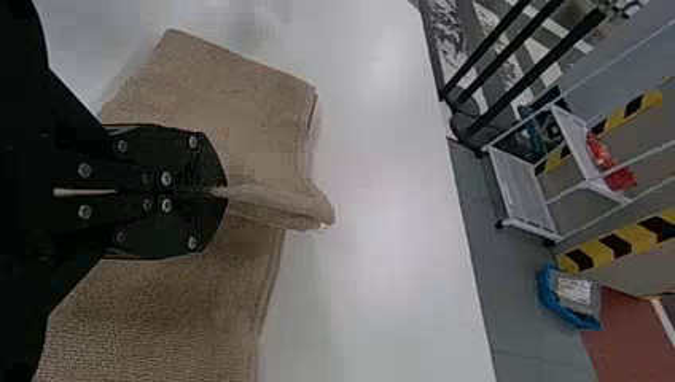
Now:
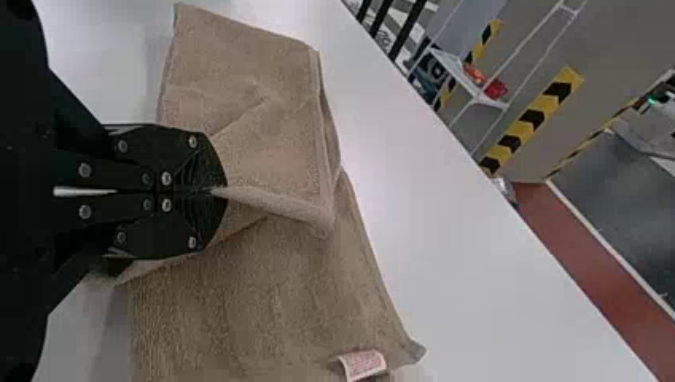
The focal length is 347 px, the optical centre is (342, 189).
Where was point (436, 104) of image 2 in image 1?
[540, 166]
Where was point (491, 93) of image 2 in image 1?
[612, 181]
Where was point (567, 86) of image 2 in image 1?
out of view
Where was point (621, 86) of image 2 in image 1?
out of view
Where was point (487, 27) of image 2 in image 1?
[639, 98]
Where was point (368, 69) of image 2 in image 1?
[408, 182]
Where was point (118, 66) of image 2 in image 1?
out of view
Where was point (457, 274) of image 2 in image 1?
out of view
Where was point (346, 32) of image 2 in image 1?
[408, 112]
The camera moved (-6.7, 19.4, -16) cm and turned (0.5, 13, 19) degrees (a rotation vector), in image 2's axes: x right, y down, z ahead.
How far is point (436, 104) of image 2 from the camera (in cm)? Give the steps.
Match in image 1: (540, 166)
Lens distortion: small
Corrected for the turn = (540, 166) rotated by (-0.5, -13, -19) degrees = (432, 126)
Disparity in y = 126 - 104 = 22 px
Pixels from centre = 126 - 189 = -63 px
Depth = (focal length * move down - pixels from centre * move ahead) / disparity = (347 * 19.4 - (-63) * (-16)) / 22 = (6731.8 - 1008) / 22 = 5723.8 / 22 = 260.2 cm
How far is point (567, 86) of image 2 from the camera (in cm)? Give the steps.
Match in image 1: out of view, so can't triangulate
Estimated depth ≈ 185.0 cm
